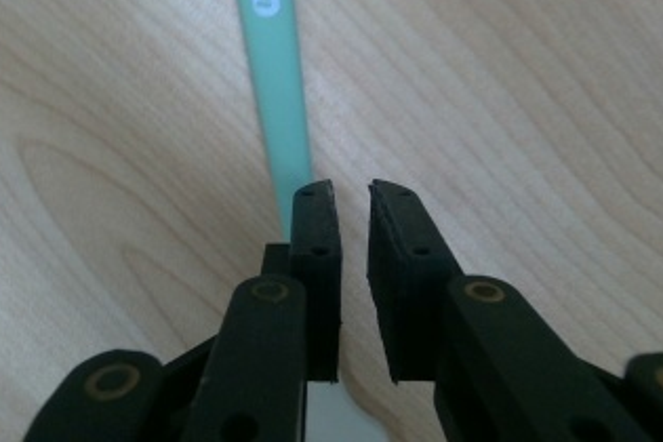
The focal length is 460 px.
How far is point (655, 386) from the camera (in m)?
0.05
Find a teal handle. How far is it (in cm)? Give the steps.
Position in the image: (274, 81)
Endpoints: (253, 88), (303, 80)
Span in the image = √((303 - 253)² + (88 - 80)²) = 51 px
True span ≈ 1.4 cm
Depth = focal length · true span / span in the image = 460 · 1.4 / 51 = 12.6 cm
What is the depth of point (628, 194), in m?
0.14
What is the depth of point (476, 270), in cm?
13.3
